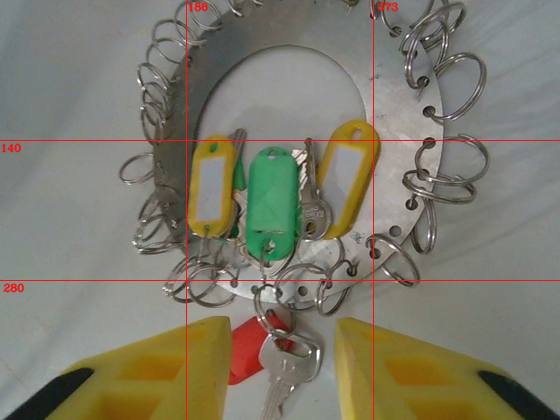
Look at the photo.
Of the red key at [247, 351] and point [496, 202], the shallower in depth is point [496, 202].
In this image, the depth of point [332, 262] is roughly 0.140 metres.
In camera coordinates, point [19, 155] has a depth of 0.249 metres.
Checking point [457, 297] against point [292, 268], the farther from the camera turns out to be point [292, 268].
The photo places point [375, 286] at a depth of 0.133 metres.
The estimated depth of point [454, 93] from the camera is 0.122 metres.
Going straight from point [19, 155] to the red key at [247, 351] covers 0.227 metres.
